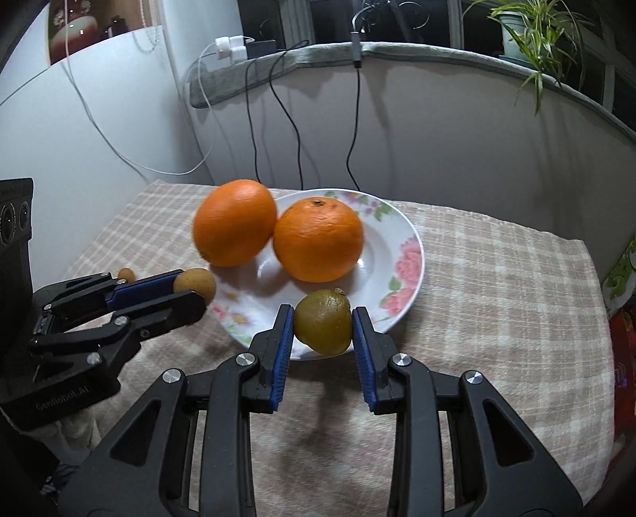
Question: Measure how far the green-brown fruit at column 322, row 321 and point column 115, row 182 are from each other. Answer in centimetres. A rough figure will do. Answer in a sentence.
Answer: The distance separating the green-brown fruit at column 322, row 321 and point column 115, row 182 is roughly 55 cm.

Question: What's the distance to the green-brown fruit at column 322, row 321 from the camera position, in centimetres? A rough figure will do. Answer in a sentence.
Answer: Seen from the camera, the green-brown fruit at column 322, row 321 lies at a depth of 11 cm.

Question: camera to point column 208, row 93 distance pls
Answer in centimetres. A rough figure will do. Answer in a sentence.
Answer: Point column 208, row 93 lies at roughly 43 cm from the camera.

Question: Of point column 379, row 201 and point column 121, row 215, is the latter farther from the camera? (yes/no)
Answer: Yes.

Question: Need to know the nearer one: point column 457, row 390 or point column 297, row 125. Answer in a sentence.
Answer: Between point column 297, row 125 and point column 457, row 390, the nearer to the camera turns out to be point column 457, row 390.

